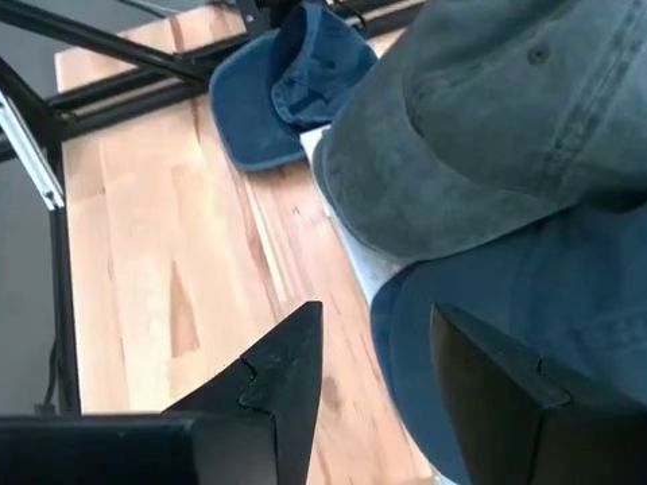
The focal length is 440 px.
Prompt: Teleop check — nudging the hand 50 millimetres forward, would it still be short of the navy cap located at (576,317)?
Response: yep

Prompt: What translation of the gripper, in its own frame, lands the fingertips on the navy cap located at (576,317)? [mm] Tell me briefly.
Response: Shift 99 millimetres right, 48 millimetres down and 82 millimetres forward.

